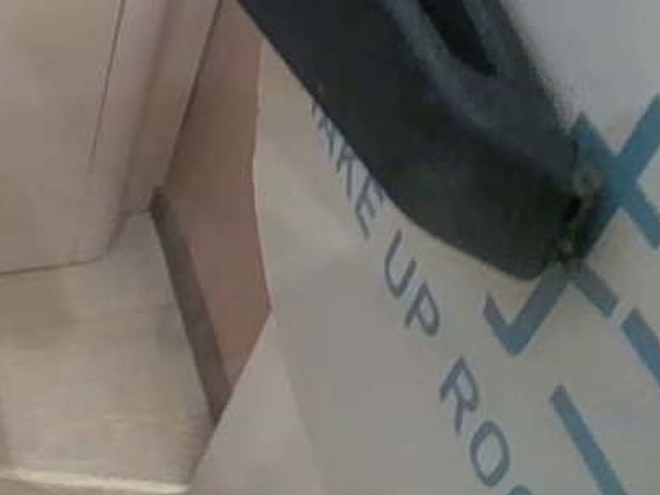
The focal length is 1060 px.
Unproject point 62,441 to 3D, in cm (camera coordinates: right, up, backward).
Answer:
(-26.0, -18.8, -101.1)

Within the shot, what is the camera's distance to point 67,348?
106.8 centimetres

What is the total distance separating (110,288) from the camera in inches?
44.07

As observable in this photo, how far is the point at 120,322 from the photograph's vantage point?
3.607 ft

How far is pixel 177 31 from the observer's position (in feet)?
3.09

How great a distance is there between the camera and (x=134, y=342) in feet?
3.57

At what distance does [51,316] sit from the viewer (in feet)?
3.55

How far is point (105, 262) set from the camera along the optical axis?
113.6 cm

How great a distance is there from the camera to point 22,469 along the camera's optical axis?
3.235ft

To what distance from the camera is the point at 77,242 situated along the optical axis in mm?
1114
